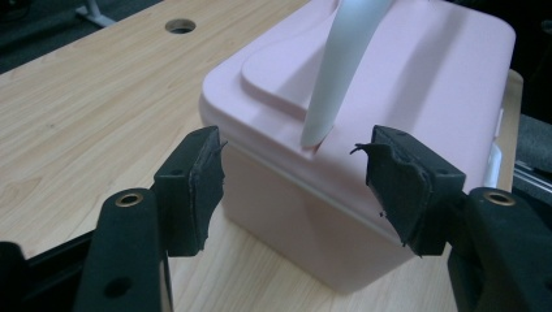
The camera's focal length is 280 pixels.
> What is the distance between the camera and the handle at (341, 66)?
approximately 101 millimeters
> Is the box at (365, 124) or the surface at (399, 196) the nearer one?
the surface at (399, 196)
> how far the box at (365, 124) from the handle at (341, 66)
approximately 57 millimeters
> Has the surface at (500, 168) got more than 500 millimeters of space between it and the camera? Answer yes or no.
no
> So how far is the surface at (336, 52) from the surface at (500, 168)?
approximately 337 millimeters
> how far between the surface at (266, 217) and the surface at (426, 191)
approximately 149 millimeters
